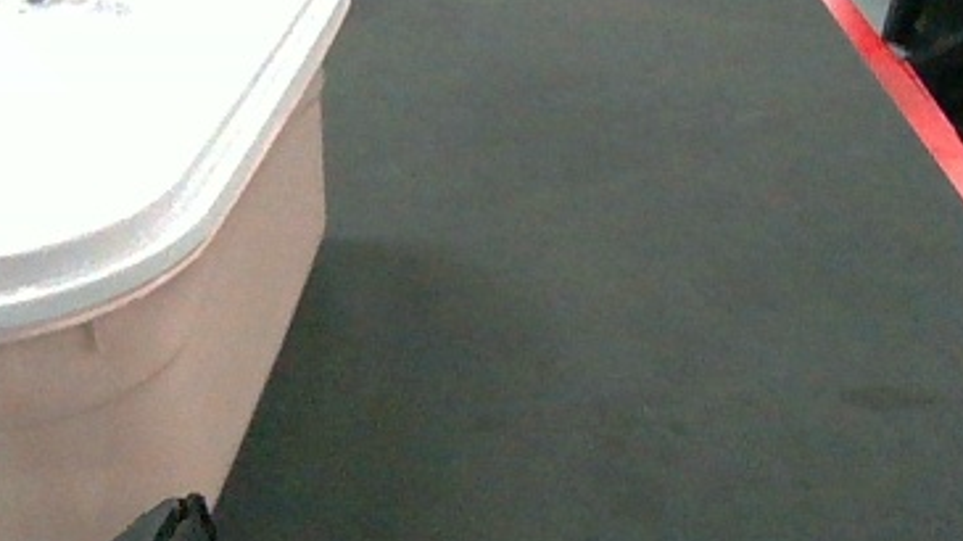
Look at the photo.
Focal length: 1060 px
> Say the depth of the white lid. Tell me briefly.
The white lid sits 33.3 cm from the camera.
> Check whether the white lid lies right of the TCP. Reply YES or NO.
NO.
